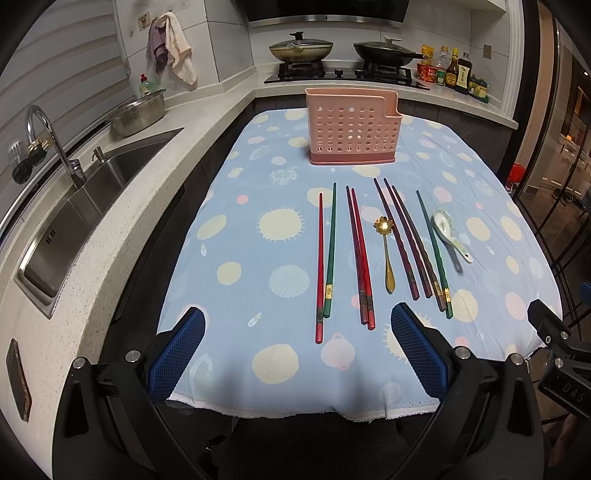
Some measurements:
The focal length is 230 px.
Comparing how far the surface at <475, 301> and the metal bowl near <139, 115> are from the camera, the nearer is the surface at <475, 301>.
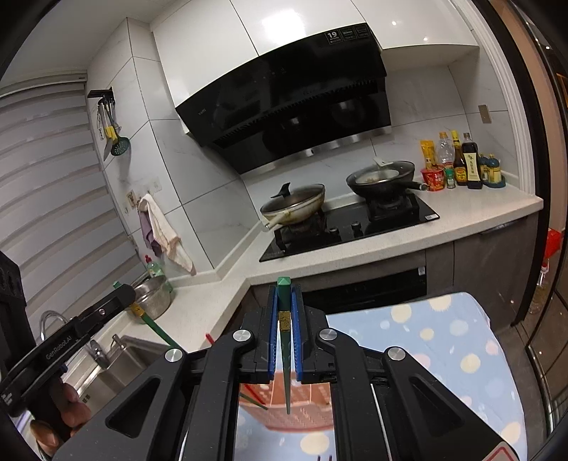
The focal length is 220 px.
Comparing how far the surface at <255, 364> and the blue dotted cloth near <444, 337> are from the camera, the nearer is the surface at <255, 364>.
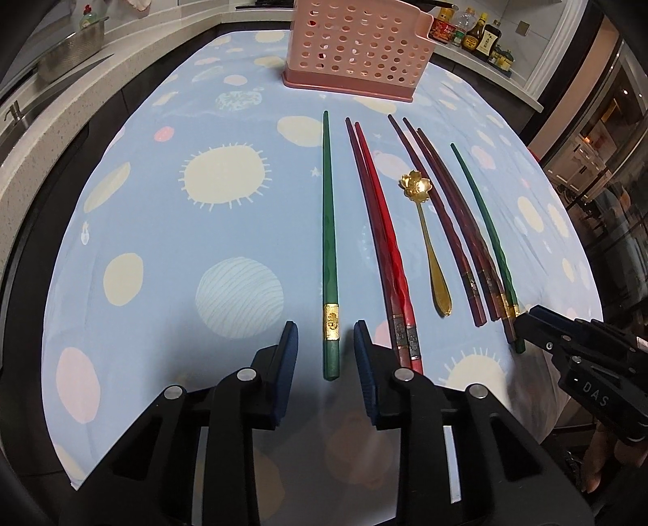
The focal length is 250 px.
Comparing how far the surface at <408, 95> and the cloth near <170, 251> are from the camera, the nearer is the cloth near <170, 251>.
